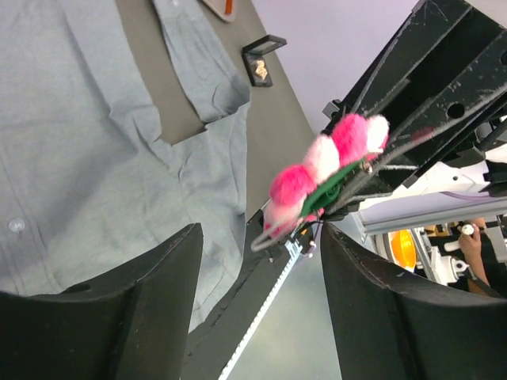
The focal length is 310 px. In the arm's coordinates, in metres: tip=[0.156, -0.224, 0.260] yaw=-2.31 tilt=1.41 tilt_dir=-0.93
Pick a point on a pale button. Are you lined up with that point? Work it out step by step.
Pale button: at (17, 225)
Spot straight below the gripper: (259, 230)
Gap right in the picture ≈ -0.060 m
Gap up in the picture ≈ 0.042 m
Picture right, in the arm's axes = (cos(yaw), sin(yaw)) = (cos(-2.31), sin(-2.31)) = (-0.674, -0.739)
Picture up, in the arm's axes = (-sin(yaw), cos(yaw)) = (0.739, -0.674)
Move = gap right * picture right + gap up * picture up = -0.060 * (-0.674, -0.739) + 0.042 * (0.739, -0.674) = (0.071, 0.016) m
Target = tip + move = (0.156, -0.224) + (0.071, 0.016) = (0.227, -0.208) m
Distance to move = sqrt(0.071^2 + 0.016^2) = 0.073 m
Lined up (within 0.02 m)? 0.073 >= 0.02, so no
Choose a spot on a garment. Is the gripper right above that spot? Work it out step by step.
Garment: at (96, 190)
Spot straight below the gripper: (259, 230)
Gap right in the picture ≈ -0.008 m
Gap up in the picture ≈ 0.089 m
Picture right, in the arm's axes = (cos(yaw), sin(yaw)) = (cos(-2.31), sin(-2.31)) = (-0.674, -0.739)
Picture up, in the arm's axes = (-sin(yaw), cos(yaw)) = (0.739, -0.674)
Move = gap right * picture right + gap up * picture up = -0.008 * (-0.674, -0.739) + 0.089 * (0.739, -0.674) = (0.071, -0.054) m
Target = tip + move = (0.156, -0.224) + (0.071, -0.054) = (0.227, -0.278) m
Distance to move = sqrt(0.071^2 + (-0.054)^2) = 0.089 m
Lined up (within 0.02 m)? 0.089 >= 0.02, so no
